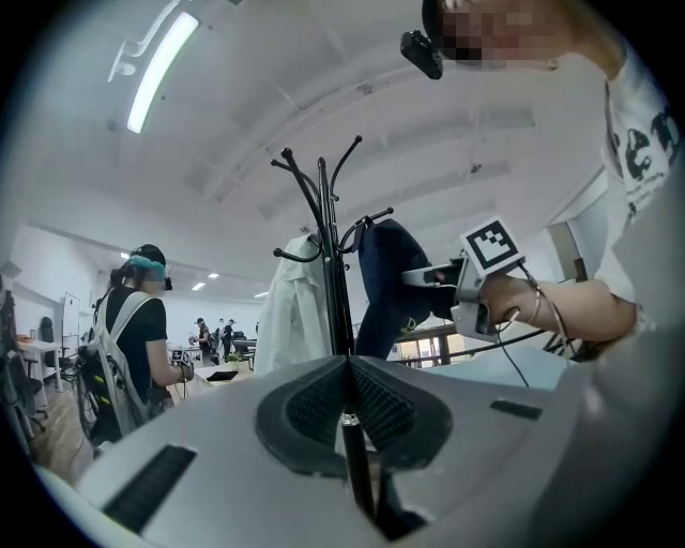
Looking through the camera, the garment at <385, 279> is about 0.9 ft away.
The surface at <385, 132> appears at a camera distance of 6.2 ft.
The difference in camera distance, the surface at <381, 195> minus the surface at <365, 271>, is 9.8 ft.
